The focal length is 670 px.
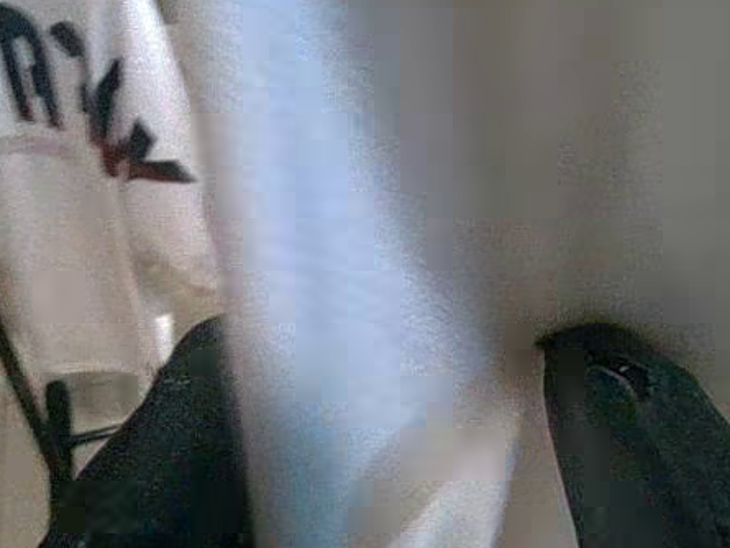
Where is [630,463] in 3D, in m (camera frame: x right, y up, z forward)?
(0.028, -0.020, 0.069)

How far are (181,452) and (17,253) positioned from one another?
71.9 centimetres

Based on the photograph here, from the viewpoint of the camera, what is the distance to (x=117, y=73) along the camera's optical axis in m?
0.509

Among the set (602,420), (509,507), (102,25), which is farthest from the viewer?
(102,25)

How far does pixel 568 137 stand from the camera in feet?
0.277

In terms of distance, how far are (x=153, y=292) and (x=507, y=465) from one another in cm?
61.1

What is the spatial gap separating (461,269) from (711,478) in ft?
0.113

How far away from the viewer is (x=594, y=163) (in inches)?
3.44

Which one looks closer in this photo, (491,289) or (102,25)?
(491,289)

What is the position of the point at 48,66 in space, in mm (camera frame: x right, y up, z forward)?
(-257, 168, 542)

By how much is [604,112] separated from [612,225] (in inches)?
0.66

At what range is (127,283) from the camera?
674 mm

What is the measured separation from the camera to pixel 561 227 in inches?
3.43

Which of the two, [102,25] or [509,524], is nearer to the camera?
[509,524]

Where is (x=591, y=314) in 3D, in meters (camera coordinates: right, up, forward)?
(0.030, -0.006, 0.090)

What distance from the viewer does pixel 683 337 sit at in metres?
0.094

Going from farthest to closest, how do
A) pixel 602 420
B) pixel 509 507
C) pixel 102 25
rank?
pixel 102 25 → pixel 509 507 → pixel 602 420

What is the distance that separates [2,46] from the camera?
1.806 feet

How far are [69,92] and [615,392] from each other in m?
0.567

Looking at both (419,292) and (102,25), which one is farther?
(102,25)

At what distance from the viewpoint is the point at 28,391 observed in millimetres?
805

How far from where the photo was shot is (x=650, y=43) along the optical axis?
0.233ft
